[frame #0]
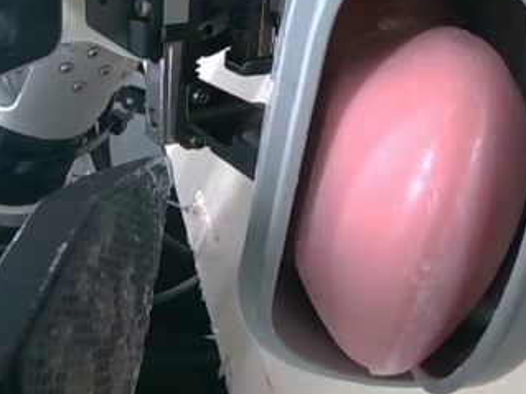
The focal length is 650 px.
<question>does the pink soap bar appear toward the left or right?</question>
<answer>Right.</answer>
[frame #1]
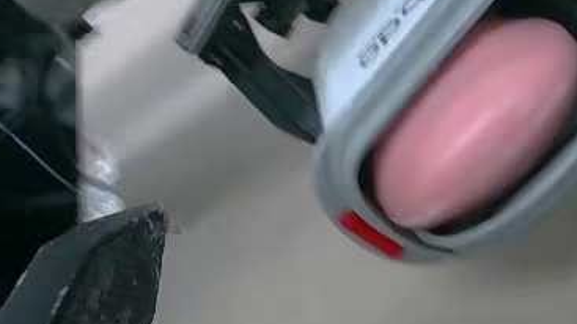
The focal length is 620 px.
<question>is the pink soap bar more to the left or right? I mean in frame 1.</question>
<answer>Right.</answer>
